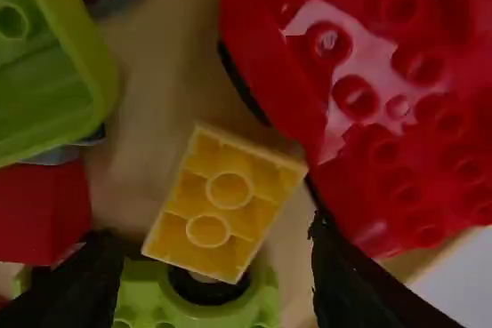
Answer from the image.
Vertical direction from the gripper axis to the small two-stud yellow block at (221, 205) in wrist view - up
